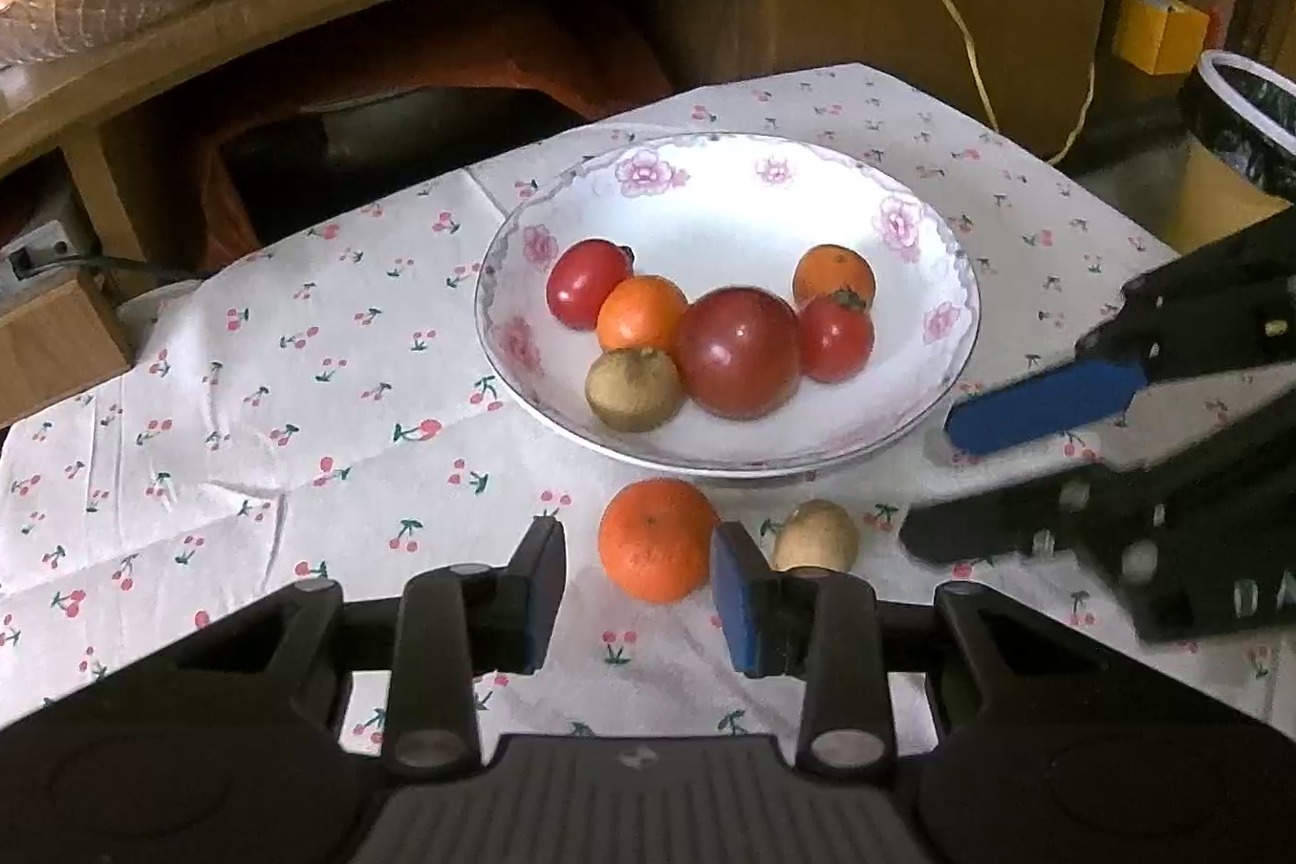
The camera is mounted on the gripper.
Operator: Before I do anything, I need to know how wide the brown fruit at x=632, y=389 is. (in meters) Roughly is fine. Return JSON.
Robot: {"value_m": 0.03}
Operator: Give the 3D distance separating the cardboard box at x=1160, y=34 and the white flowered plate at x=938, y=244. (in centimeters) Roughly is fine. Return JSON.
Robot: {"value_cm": 98}
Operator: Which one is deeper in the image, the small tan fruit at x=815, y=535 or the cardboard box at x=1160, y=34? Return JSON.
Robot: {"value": "cardboard box"}
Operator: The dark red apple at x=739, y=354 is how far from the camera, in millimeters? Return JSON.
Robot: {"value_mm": 217}
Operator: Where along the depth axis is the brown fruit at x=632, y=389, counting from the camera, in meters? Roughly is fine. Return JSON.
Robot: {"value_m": 0.22}
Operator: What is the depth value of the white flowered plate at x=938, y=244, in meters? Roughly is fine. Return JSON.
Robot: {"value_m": 0.26}
